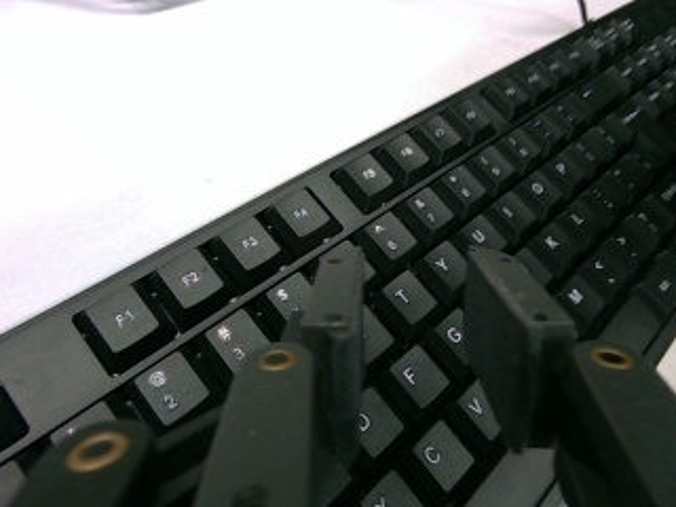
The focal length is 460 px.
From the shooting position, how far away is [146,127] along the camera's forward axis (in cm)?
17.6

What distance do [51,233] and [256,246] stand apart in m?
0.067

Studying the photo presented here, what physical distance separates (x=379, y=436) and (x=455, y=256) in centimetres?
6.2

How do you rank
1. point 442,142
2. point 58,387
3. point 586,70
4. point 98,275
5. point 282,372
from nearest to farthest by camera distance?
point 282,372 → point 58,387 → point 98,275 → point 442,142 → point 586,70

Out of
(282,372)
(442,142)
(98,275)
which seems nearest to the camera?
(282,372)

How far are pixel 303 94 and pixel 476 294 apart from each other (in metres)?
0.139

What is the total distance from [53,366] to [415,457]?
9.2 centimetres

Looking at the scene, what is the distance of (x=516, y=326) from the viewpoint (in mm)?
74

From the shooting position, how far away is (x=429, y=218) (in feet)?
0.501

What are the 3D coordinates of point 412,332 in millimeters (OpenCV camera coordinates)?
(23, 24, 135)

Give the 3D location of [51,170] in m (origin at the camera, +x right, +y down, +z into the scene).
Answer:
(-0.095, -0.028, 0.161)

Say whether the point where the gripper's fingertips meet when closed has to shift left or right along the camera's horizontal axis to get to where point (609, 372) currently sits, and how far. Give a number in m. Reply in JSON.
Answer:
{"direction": "right", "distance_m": 0.019}

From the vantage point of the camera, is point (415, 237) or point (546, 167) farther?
point (546, 167)

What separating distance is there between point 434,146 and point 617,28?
0.163 meters

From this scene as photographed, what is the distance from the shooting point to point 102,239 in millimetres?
152

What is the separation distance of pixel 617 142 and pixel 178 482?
0.212 metres

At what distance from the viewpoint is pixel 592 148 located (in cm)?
18.8

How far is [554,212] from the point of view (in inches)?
6.74

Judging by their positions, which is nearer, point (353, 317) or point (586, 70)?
point (353, 317)

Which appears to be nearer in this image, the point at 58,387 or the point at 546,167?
the point at 58,387

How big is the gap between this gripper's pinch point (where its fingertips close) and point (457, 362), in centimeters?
3.5

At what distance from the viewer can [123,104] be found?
7.07 inches

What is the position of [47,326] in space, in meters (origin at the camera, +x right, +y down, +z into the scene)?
(-0.071, 0.018, 0.119)

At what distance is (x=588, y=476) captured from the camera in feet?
0.196

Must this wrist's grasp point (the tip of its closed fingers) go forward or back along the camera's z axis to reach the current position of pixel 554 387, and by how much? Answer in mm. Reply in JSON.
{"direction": "back", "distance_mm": 41}

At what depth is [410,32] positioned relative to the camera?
0.776 feet

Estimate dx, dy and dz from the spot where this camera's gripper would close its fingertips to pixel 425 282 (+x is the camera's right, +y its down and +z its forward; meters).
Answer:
(0.009, 0.002, 0.035)
